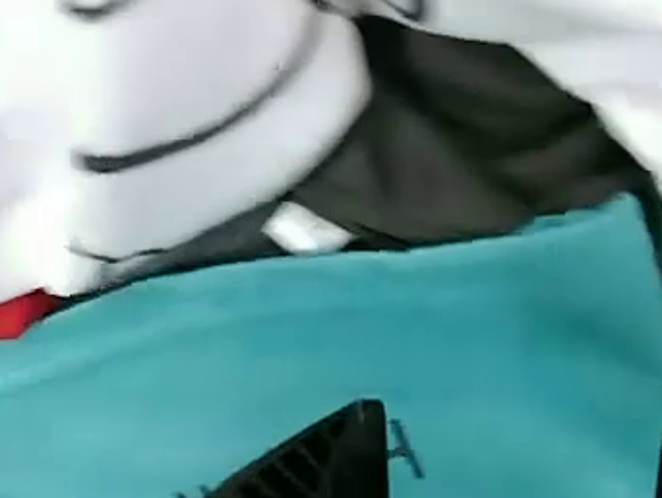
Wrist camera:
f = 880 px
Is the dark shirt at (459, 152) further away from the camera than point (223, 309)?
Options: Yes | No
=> No
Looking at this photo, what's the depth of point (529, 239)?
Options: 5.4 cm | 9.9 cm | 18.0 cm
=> 18.0 cm
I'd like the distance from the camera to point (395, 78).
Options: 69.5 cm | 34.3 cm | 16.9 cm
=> 16.9 cm
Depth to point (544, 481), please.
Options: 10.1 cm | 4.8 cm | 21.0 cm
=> 21.0 cm
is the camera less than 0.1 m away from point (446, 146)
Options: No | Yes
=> No
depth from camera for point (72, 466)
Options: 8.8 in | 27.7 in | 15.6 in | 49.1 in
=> 8.8 in
